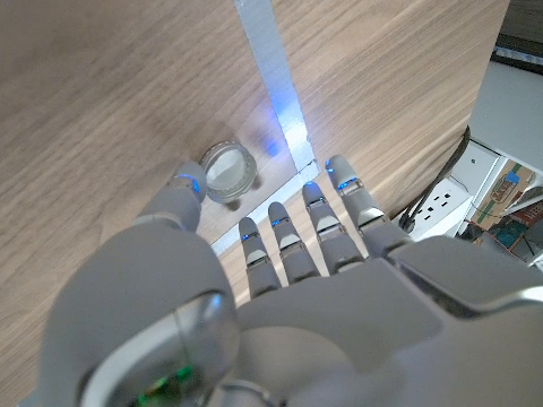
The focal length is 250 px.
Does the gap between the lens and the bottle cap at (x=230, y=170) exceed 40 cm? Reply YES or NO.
NO

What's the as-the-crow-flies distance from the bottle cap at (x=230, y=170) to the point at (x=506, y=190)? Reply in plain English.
161.1 cm or so.

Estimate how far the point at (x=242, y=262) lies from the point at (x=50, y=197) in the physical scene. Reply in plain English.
My estimate is 16.8 cm.

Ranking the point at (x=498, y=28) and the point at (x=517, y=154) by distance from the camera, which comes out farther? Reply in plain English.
The point at (x=517, y=154), it's more distant.

